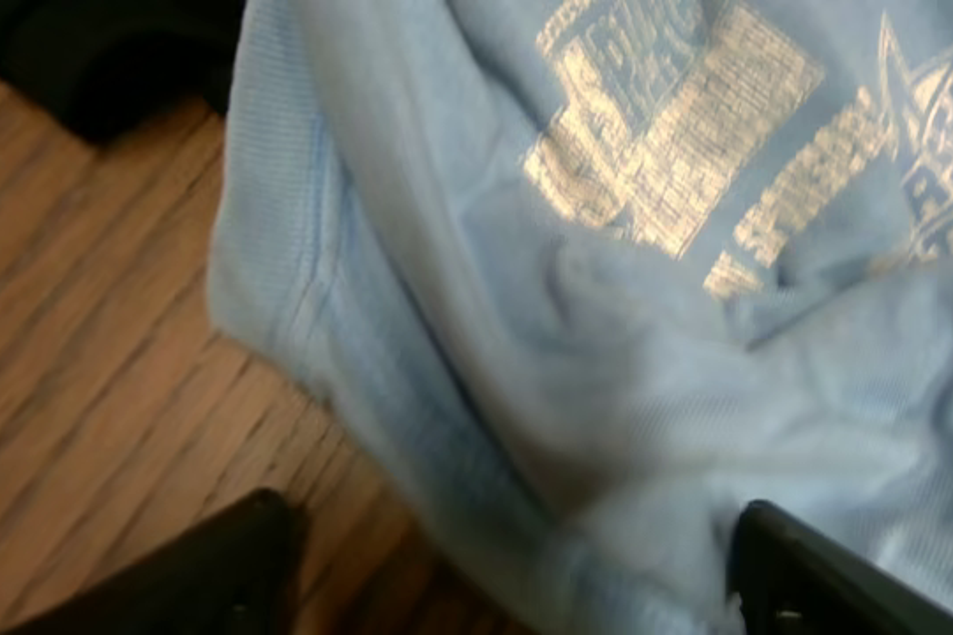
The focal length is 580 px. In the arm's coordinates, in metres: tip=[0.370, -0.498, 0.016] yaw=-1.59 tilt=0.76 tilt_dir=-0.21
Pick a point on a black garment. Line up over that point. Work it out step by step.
Black garment: pixel (99, 55)
Spot straight below the gripper: (502, 519)
Error right in the picture ≈ -0.076 m
Error up in the picture ≈ 0.078 m
Picture right, in the arm's axes = (cos(yaw), sin(yaw)) = (cos(-1.59), sin(-1.59)) = (-0.019, -1.000)
Picture up, in the arm's axes = (-sin(yaw), cos(yaw)) = (1.000, -0.019)
Move = error right × picture right + error up × picture up = -0.076 × (-0.019, -1.000) + 0.078 × (1.000, -0.019) = (0.079, 0.075) m
Goal = tip + move = (0.370, -0.498) + (0.079, 0.075) = (0.449, -0.423) m
Length of the move = √(0.079² + 0.075²) = 0.109 m
Lined up to begin with (within 0.02 m)? 0.109 ≥ 0.02, so no
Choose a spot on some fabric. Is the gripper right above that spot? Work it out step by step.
Fabric: pixel (657, 311)
Spot straight below the gripper: (502, 519)
Error right in the picture ≈ 0.024 m
Error up in the picture ≈ 0.034 m
Picture right, in the arm's axes = (cos(yaw), sin(yaw)) = (cos(-1.59), sin(-1.59)) = (-0.019, -1.000)
Picture up, in the arm's axes = (-sin(yaw), cos(yaw)) = (1.000, -0.019)
Move = error right × picture right + error up × picture up = 0.024 × (-0.019, -1.000) + 0.034 × (1.000, -0.019) = (0.034, -0.025) m
Goal = tip + move = (0.370, -0.498) + (0.034, -0.025) = (0.404, -0.523) m
Length of the move = √(0.034² + (-0.025)²) = 0.042 m
Lined up (within 0.02 m)? 0.042 ≥ 0.02, so no
